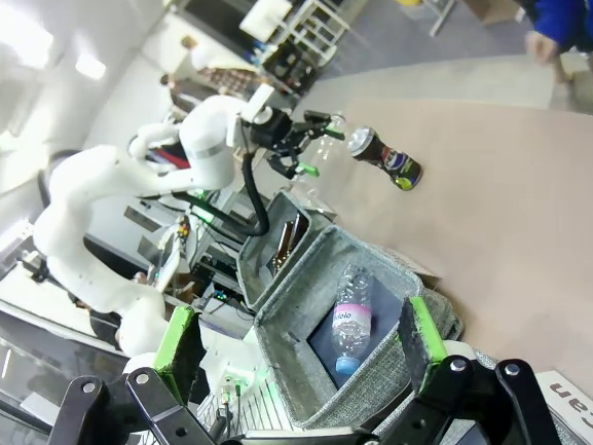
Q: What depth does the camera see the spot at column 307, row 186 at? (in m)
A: The distance from the camera to the spot at column 307, row 186 is 1.01 m.
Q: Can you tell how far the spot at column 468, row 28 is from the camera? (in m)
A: The spot at column 468, row 28 appears at a camera distance of 2.33 m.
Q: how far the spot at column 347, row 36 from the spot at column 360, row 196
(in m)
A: Measured point to point, the spot at column 347, row 36 and the spot at column 360, row 196 are 4.77 m apart.
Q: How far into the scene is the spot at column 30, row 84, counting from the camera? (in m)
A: Looking through the camera, the spot at column 30, row 84 is about 2.66 m away.
